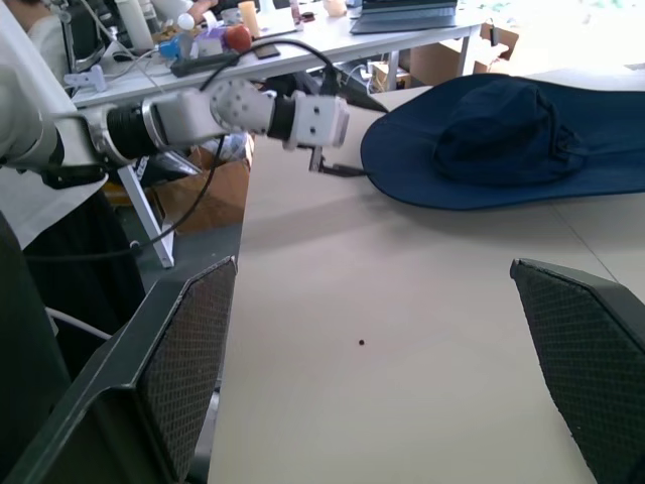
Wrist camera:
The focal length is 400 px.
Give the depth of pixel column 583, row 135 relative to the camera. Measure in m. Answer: 0.526 metres
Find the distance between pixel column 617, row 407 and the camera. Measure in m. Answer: 0.065 metres
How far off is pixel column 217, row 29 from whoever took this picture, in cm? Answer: 138.7 centimetres
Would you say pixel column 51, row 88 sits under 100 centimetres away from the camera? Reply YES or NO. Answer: YES
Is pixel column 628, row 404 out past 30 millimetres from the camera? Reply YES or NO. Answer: YES
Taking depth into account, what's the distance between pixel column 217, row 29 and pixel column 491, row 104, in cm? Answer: 120.2 centimetres
